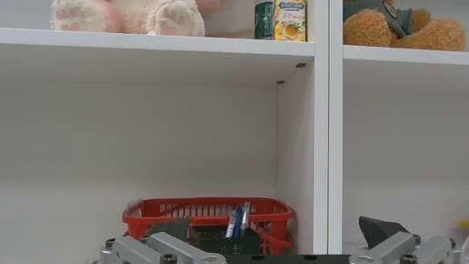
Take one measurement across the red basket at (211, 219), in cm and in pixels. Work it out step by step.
True size ~ 24.3 cm
Opposite edges: (125, 210), (287, 228)
Size in the image = sqrt((287 - 125)**2 + (228 - 210)**2) = 163 px
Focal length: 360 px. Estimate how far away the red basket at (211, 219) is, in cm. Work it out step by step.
Distance from the camera = focal length * true size / size in the image = 360 * 24.3 / 163 = 53.7 cm
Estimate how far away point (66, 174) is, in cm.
63.2
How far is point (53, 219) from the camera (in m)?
0.628
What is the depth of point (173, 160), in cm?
66.1
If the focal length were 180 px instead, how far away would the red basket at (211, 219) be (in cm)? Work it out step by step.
Distance from the camera = focal length * true size / size in the image = 180 * 24.3 / 163 = 26.8 cm
